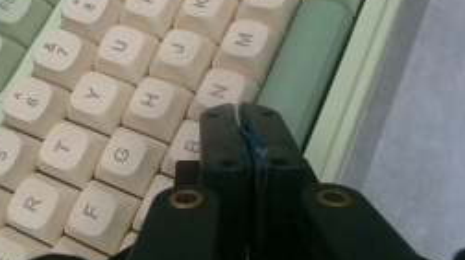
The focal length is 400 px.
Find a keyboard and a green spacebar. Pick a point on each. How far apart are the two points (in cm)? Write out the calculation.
Keyboard: pixel (128, 35), depth ≈ 13.1 cm
Green spacebar: pixel (296, 85), depth ≈ 11.6 cm
Offset in the image plane ≈ 5.5 cm
Depth offset = 13.1 - 11.6 = 1.5 cm
Total distance = √(offset in the image plane² + depth offset²) = √(5.5² + 1.5²) = 5.7 cm
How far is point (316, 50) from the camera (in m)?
0.119
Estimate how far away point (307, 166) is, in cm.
8.2
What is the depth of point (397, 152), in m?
0.132
